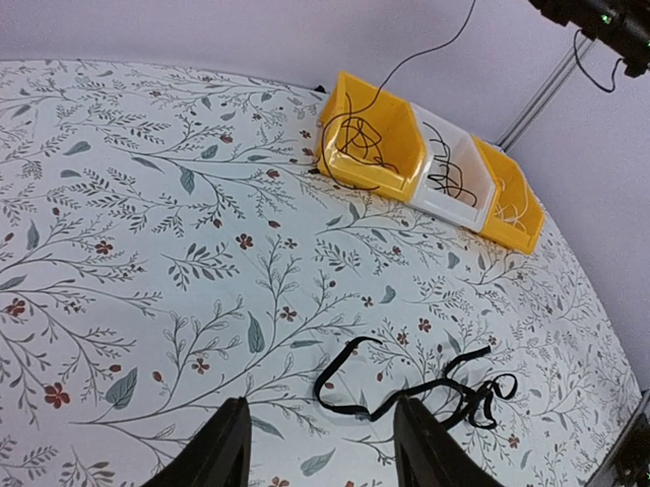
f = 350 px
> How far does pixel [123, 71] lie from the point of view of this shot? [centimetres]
39.9 centimetres.
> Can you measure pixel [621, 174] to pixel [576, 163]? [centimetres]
12.2 centimetres.
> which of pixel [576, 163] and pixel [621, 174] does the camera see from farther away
Pixel [576, 163].
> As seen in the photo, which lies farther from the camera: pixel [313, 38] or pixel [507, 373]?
Pixel [313, 38].
